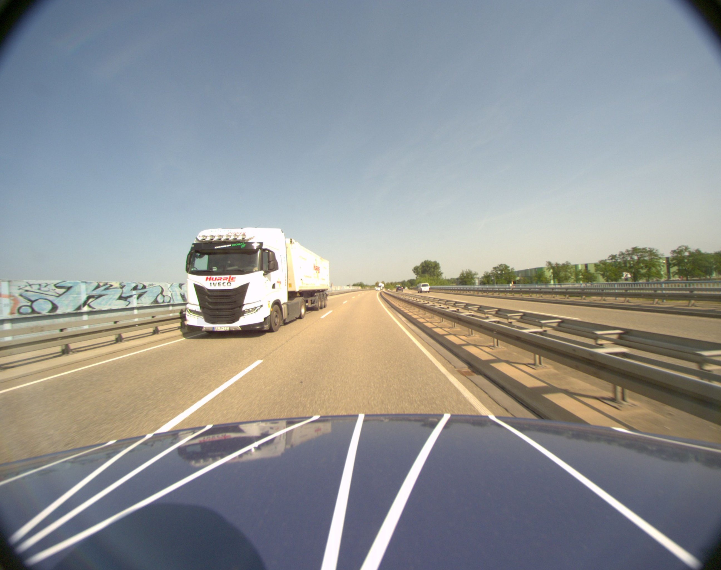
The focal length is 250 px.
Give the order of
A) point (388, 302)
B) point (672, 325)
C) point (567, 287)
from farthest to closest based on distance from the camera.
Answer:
1. point (388, 302)
2. point (567, 287)
3. point (672, 325)

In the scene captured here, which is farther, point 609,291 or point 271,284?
point 609,291

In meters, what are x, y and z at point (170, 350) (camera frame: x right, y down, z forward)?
(-5.51, 1.80, 7.27)

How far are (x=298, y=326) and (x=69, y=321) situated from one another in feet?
25.3

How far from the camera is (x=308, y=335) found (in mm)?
8971

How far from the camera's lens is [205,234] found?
8.51 m

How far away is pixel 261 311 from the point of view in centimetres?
807

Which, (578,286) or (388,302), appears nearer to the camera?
(578,286)

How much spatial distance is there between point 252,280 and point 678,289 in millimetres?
18825

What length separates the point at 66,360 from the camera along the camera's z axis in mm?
6176

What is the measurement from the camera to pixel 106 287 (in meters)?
10.1

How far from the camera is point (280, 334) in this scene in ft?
30.5

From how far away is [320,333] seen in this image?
928cm

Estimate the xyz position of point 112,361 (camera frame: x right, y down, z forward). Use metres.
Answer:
(-6.22, 1.84, 6.32)

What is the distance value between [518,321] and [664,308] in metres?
10.3

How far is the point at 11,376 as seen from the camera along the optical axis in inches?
206

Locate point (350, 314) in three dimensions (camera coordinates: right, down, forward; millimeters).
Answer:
(-704, 1621, 15542)

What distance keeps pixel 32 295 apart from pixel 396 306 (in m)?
17.2

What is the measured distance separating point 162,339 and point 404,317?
9877 mm

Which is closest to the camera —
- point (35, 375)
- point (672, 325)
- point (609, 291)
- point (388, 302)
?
point (35, 375)

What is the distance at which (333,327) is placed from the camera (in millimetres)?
10650

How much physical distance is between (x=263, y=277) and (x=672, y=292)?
17.5 meters

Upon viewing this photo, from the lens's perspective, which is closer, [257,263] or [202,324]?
[202,324]
